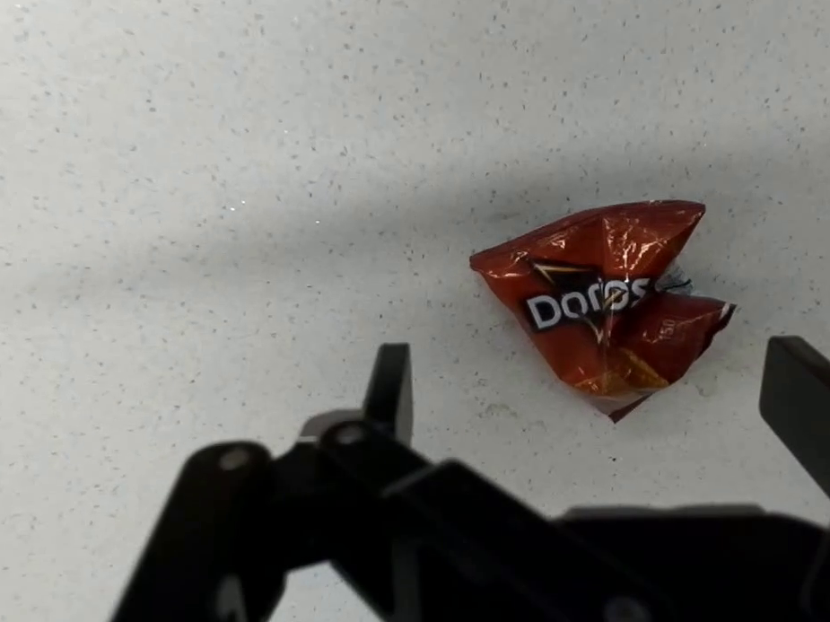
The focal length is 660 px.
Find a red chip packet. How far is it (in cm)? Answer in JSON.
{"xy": [587, 277], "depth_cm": 34.8}
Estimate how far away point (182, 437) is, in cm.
40.2
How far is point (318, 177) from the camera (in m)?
0.357
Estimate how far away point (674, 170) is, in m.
0.384
